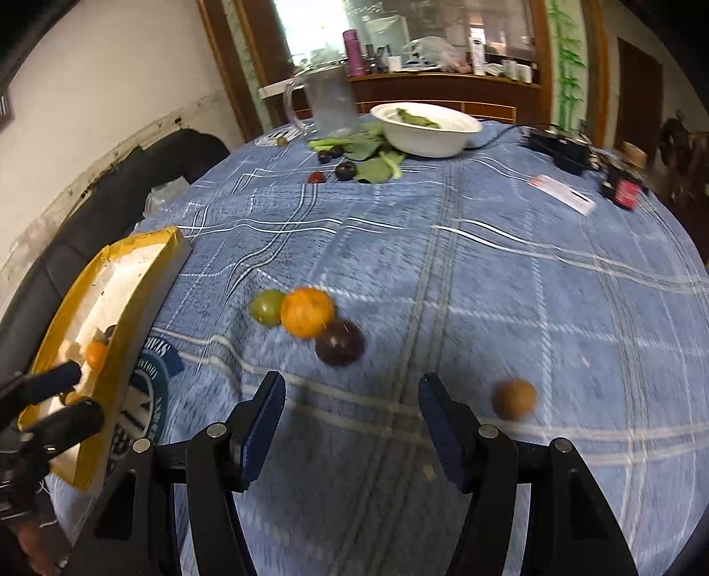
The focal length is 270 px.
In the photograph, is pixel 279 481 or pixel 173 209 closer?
pixel 279 481

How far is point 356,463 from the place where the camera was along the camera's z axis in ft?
0.388

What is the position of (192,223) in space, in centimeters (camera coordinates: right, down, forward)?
(-22.0, -11.4, 32.1)

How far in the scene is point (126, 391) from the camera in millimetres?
168

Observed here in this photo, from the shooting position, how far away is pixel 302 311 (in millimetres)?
157

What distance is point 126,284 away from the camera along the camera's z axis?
0.898 feet

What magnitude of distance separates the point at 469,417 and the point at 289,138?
0.602m

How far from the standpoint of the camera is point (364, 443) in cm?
12.4

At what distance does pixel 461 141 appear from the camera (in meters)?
0.274

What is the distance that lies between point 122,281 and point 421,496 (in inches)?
16.32

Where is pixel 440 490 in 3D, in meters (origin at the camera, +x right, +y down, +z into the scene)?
(0.042, 0.087, 0.101)

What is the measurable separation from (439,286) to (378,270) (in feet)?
0.151

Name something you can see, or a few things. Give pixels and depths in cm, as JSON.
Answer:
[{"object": "brown fruit", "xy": [514, 399], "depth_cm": 10.6}, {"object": "white bowl", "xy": [426, 132], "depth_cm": 26.5}]

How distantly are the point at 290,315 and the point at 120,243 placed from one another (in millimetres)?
327

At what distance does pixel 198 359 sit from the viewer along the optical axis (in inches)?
7.02

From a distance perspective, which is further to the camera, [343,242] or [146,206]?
[146,206]

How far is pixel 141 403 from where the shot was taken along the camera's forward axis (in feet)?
0.525

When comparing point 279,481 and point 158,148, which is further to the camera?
point 158,148
